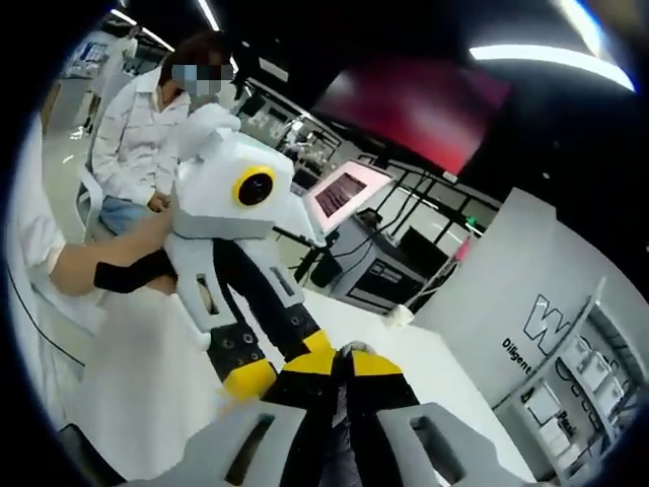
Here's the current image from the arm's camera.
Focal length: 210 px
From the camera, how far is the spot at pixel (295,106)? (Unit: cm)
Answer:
Looks like 499.6 centimetres.
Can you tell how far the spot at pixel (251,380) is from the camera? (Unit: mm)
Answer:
About 83 millimetres from the camera.
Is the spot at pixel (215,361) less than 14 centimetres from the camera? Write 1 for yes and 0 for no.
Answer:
1
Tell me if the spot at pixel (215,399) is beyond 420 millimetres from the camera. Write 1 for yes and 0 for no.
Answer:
0
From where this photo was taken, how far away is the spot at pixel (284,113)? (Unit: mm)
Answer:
Its depth is about 5024 millimetres.
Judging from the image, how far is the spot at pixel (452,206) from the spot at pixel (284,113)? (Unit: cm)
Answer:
About 504.6 centimetres apart.
